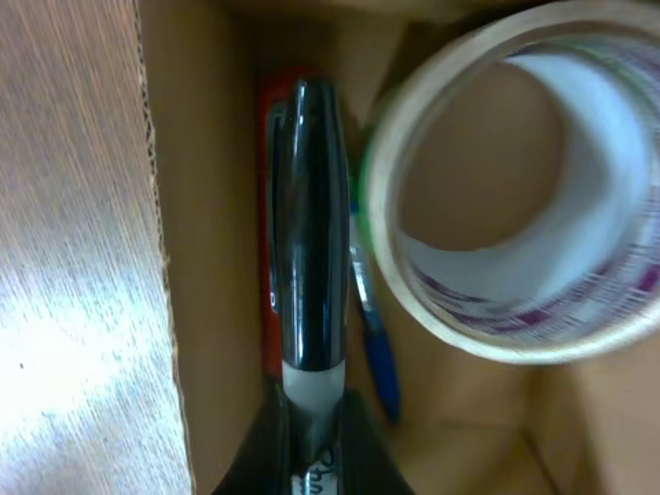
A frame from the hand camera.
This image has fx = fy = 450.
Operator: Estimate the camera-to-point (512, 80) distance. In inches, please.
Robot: 6.7 inches
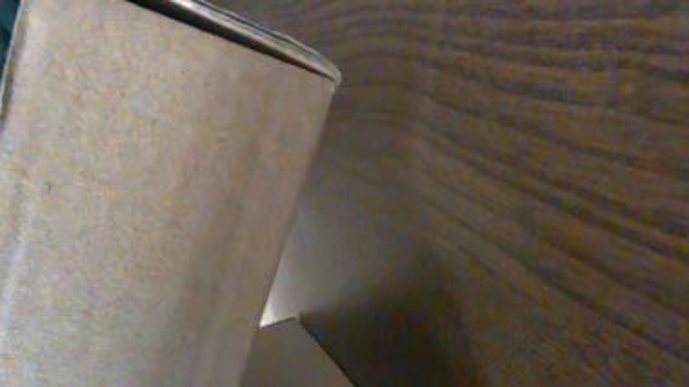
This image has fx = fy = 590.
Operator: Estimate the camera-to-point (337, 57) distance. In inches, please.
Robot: 6.4 inches
